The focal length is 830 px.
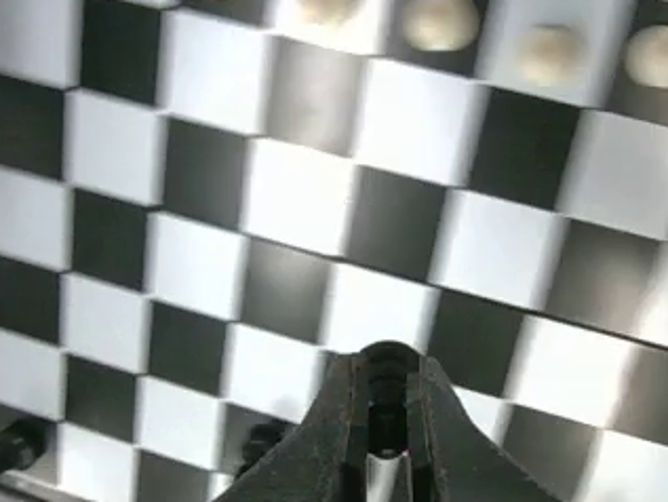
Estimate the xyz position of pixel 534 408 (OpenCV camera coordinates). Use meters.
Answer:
(0.064, 0.050, 0.258)

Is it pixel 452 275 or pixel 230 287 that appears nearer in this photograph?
pixel 452 275

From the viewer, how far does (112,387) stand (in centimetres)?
30.4

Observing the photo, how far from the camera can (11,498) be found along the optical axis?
0.364m

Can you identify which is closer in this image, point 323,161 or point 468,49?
point 468,49

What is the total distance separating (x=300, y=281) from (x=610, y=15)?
122 mm

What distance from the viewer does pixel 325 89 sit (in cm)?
24.2

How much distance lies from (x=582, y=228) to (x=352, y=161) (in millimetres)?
70

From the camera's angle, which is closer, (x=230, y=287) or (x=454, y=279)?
(x=454, y=279)

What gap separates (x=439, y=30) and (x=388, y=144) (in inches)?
1.47

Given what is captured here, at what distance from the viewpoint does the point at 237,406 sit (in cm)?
29.1

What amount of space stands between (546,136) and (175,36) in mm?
113

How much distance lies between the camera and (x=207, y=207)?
0.267m

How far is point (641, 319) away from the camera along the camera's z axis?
0.237 meters

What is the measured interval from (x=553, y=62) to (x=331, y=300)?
101 mm

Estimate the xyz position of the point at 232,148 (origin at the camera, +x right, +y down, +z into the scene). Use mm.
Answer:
(-31, -31, 258)

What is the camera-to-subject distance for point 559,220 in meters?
0.235

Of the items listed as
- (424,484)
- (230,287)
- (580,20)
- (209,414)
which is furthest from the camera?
(209,414)

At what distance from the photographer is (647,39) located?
0.682ft

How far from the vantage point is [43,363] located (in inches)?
12.21

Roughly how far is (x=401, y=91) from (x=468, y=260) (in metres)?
0.054

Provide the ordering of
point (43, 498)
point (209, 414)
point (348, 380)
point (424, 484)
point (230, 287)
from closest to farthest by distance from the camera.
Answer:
point (424, 484) → point (348, 380) → point (230, 287) → point (209, 414) → point (43, 498)

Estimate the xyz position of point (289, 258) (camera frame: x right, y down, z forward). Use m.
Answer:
(-0.014, 0.002, 0.265)
